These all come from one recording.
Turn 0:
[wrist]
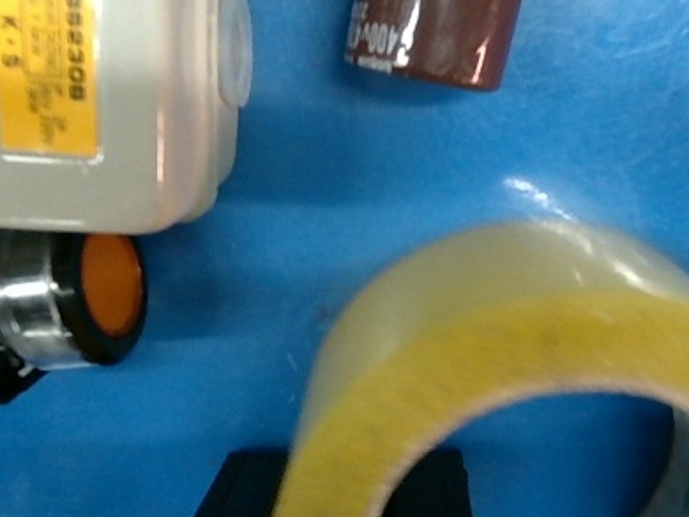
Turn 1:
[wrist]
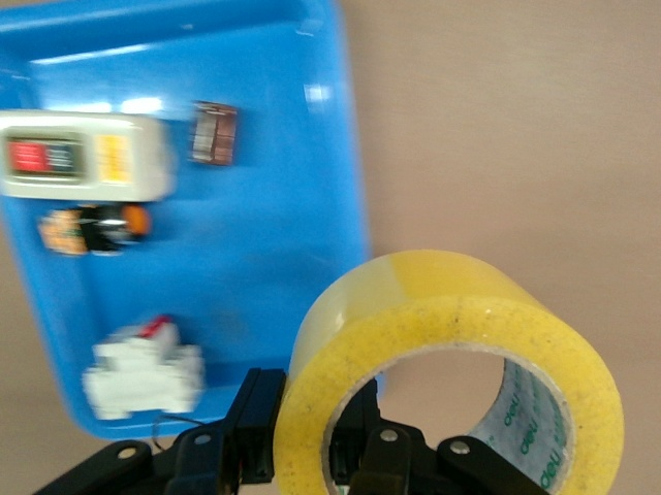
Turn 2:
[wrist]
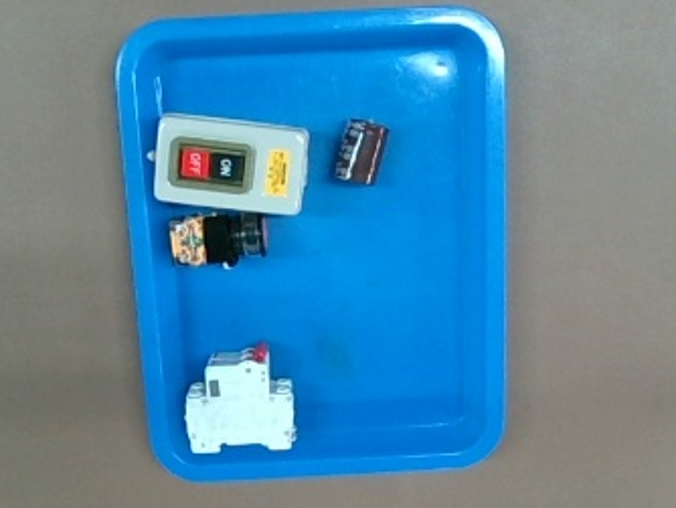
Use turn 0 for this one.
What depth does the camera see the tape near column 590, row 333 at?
10.3 cm.
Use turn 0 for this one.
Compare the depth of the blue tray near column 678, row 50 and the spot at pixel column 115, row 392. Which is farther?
The spot at pixel column 115, row 392.
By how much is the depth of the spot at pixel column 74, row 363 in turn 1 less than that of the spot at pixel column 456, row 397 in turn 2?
28.4 cm.
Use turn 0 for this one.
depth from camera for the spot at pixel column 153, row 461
17.4 cm.
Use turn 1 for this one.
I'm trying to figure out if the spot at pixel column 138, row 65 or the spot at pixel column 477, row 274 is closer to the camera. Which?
The spot at pixel column 477, row 274.
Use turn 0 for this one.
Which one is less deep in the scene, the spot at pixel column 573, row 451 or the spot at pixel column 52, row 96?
The spot at pixel column 52, row 96.
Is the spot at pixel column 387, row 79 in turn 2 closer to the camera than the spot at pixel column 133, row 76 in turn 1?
No.
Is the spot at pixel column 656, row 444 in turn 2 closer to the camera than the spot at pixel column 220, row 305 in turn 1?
No.
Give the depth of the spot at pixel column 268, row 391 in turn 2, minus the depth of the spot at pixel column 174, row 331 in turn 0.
40.0 cm.
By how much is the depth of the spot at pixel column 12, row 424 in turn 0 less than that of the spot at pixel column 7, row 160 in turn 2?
38.6 cm.
